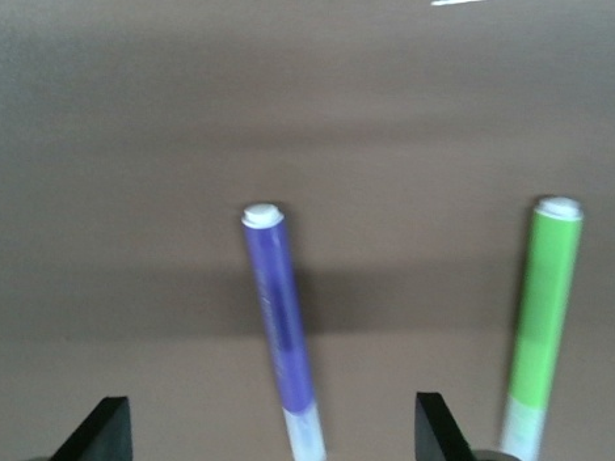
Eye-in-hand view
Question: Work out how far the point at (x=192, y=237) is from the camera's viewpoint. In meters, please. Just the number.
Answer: 0.212

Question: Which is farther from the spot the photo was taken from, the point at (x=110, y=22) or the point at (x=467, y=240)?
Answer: point at (x=467, y=240)

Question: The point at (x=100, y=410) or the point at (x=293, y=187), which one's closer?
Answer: point at (x=100, y=410)

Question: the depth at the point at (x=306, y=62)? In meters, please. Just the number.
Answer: 0.185

